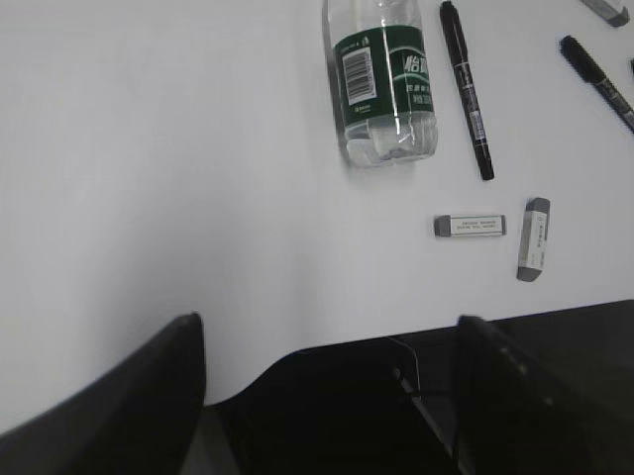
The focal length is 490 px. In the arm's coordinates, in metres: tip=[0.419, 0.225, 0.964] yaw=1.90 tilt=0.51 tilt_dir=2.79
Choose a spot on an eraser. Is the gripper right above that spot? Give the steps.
Eraser: at (448, 227)
Spot straight below the gripper: (217, 282)
Gap right in the picture ~ 0.165 m
Gap up in the picture ~ 0.037 m
Picture right, in the arm's axes = (cos(yaw), sin(yaw)) = (cos(1.90), sin(1.90)) = (-0.323, 0.946)
Picture up, in the arm's axes = (-sin(yaw), cos(yaw)) = (-0.946, -0.323)
Move = gap right * picture right + gap up * picture up = 0.165 * (-0.323, 0.946) + 0.037 * (-0.946, -0.323) = (-0.088, 0.144) m
New position = tip + move = (0.419, 0.225) + (-0.088, 0.144) = (0.331, 0.369) m
Distance to move = sqrt((-0.088)**2 + 0.144**2) = 0.169 m
Lined up (within 0.02 m)? 0.169 >= 0.02, so no
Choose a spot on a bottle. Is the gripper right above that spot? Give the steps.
Bottle: at (374, 34)
Spot straight below the gripper: (217, 282)
Gap right in the picture ~ 0.083 m
Gap up in the picture ~ 0.150 m
Picture right, in the arm's axes = (cos(yaw), sin(yaw)) = (cos(1.90), sin(1.90)) = (-0.323, 0.946)
Picture up, in the arm's axes = (-sin(yaw), cos(yaw)) = (-0.946, -0.323)
Move = gap right * picture right + gap up * picture up = 0.083 * (-0.323, 0.946) + 0.150 * (-0.946, -0.323) = (-0.169, 0.030) m
New position = tip + move = (0.419, 0.225) + (-0.169, 0.030) = (0.250, 0.255) m
Distance to move = sqrt((-0.169)**2 + 0.030**2) = 0.172 m
Lined up (within 0.02 m)? 0.172 >= 0.02, so no
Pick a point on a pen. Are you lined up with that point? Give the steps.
Pen: at (450, 19)
Spot straight below the gripper: (217, 282)
Gap right in the picture ~ 0.168 m
Gap up in the picture ~ 0.192 m
Picture right, in the arm's axes = (cos(yaw), sin(yaw)) = (cos(1.90), sin(1.90)) = (-0.323, 0.946)
Picture up, in the arm's axes = (-sin(yaw), cos(yaw)) = (-0.946, -0.323)
Move = gap right * picture right + gap up * picture up = 0.168 * (-0.323, 0.946) + 0.192 * (-0.946, -0.323) = (-0.236, 0.097) m
New position = tip + move = (0.419, 0.225) + (-0.236, 0.097) = (0.183, 0.322) m
Distance to move = sqrt((-0.236)**2 + 0.097**2) = 0.255 m
Lined up (within 0.02 m)? 0.255 >= 0.02, so no
